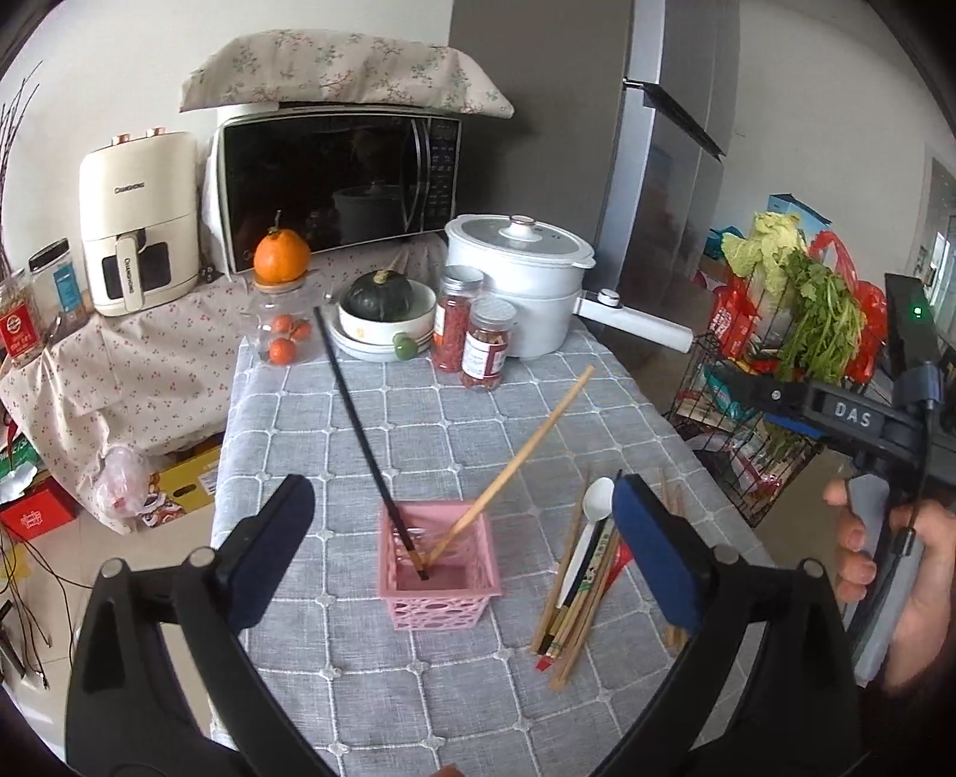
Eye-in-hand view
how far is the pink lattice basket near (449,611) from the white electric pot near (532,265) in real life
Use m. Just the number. 0.406
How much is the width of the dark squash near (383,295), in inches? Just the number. 3.9
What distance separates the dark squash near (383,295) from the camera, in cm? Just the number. 50.1
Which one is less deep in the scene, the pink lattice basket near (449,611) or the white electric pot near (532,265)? pink lattice basket
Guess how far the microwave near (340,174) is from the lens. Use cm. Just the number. 51.0
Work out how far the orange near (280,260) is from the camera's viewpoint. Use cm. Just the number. 41.5
